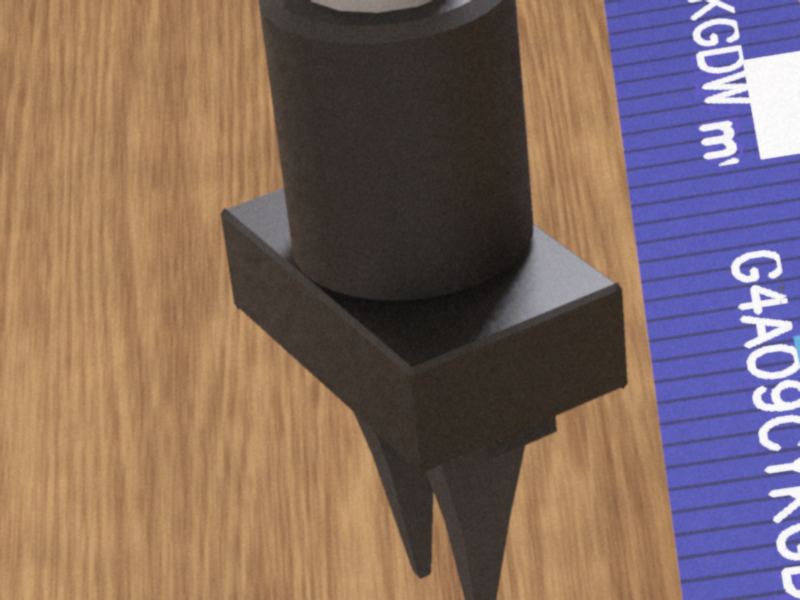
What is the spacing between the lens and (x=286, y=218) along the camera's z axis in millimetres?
681

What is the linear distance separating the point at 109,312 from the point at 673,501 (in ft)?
4.173

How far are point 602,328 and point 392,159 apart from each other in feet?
0.226

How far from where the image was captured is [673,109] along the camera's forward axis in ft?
4.095

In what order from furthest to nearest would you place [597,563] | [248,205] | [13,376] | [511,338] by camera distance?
1. [13,376]
2. [597,563]
3. [248,205]
4. [511,338]

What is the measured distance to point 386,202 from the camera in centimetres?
62.4

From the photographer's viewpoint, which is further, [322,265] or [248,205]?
[248,205]

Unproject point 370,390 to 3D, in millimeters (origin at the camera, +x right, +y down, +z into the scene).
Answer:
(-7, 22, 642)

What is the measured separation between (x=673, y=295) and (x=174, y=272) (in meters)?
1.202

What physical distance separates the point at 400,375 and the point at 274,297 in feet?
0.213

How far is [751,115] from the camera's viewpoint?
123.6cm

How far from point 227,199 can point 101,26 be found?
29.3cm

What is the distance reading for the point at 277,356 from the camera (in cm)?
223.9

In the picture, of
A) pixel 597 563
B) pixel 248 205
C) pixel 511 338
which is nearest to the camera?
pixel 511 338

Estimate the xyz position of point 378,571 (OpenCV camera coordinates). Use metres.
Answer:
(-0.017, 0.209, 2.066)

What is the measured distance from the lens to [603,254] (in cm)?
224.7

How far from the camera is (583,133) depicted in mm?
2350

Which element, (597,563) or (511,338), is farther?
(597,563)

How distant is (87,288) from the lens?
2.336 metres

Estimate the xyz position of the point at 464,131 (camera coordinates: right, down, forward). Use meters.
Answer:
(0.015, -0.039, 0.618)

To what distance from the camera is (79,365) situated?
2.275 metres

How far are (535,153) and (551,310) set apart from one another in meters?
1.717

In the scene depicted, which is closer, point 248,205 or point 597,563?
point 248,205
